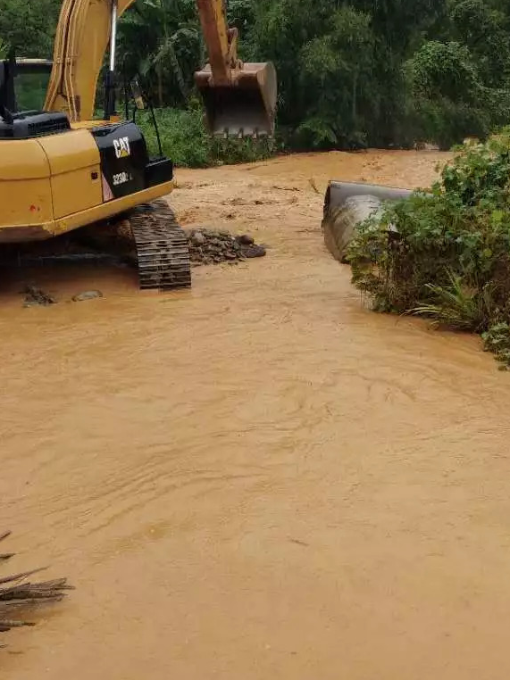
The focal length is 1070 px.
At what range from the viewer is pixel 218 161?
18.9 metres

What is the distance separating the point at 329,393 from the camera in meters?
6.08

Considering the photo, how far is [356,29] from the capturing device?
19726mm

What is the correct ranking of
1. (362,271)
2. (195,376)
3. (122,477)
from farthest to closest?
1. (362,271)
2. (195,376)
3. (122,477)

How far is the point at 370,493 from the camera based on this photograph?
484 centimetres

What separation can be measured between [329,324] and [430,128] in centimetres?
1561

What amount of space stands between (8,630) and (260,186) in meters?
12.5

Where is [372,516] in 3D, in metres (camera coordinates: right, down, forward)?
(0.50, 0.74, 4.62)

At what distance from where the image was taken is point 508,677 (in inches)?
140

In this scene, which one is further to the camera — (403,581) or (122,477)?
(122,477)

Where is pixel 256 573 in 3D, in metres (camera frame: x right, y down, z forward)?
(0.01, 0.88, 4.16)

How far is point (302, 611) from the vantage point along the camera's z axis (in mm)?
3908

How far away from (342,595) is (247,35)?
19.4m

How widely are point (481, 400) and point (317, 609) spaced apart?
2.35 meters

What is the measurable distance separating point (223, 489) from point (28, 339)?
2899 millimetres

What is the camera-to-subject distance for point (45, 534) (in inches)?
177

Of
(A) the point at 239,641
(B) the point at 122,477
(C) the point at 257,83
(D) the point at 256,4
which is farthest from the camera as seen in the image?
(D) the point at 256,4

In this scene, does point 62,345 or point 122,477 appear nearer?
point 122,477

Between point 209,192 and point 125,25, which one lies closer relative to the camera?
point 209,192

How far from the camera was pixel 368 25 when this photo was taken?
20.1 meters

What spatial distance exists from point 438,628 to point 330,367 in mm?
2829

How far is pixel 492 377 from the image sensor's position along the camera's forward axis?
20.5 ft

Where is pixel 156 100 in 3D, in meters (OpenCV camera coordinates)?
(-2.23, -5.42, 23.92)
